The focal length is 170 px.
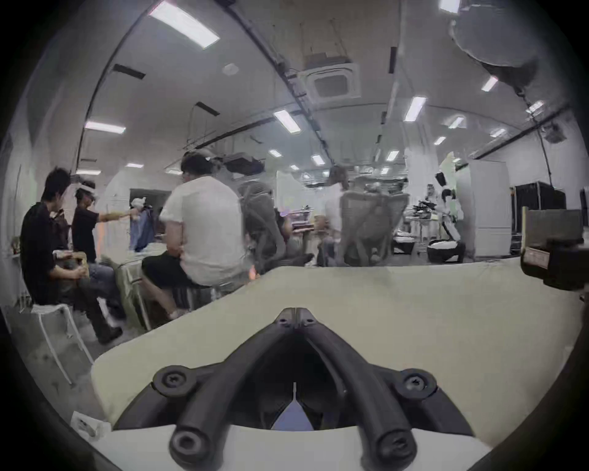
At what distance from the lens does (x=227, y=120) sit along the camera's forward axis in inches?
204.92

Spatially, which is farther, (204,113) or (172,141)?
(172,141)

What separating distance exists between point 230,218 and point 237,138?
7.286 m

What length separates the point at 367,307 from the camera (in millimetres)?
529

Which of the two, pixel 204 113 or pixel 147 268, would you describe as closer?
pixel 147 268

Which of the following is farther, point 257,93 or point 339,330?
point 257,93

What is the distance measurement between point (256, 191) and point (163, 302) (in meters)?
1.027

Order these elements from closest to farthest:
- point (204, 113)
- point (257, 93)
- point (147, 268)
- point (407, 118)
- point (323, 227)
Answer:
point (147, 268), point (323, 227), point (407, 118), point (257, 93), point (204, 113)

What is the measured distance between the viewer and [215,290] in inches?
34.31

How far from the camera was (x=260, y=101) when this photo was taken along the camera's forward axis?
436.0 cm

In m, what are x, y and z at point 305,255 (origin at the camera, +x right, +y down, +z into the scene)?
(0.089, 0.165, 1.452)

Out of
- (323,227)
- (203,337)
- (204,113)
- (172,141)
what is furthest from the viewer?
(172,141)

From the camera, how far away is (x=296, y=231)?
57.65 inches

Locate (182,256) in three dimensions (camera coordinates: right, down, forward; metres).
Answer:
(-0.592, 0.107, 0.798)

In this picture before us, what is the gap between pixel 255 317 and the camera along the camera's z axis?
0.524 m

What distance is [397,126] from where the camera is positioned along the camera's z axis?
502.3 centimetres

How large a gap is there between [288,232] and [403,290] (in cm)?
98.7

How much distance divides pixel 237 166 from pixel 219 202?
6277 mm

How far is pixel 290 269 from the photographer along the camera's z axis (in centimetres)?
108.6

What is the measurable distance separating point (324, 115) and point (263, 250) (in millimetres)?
6494

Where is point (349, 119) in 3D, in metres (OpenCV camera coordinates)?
(2.109, -4.506, 5.596)

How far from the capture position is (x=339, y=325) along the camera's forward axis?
1.470 ft

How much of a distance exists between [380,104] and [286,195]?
203.39 inches
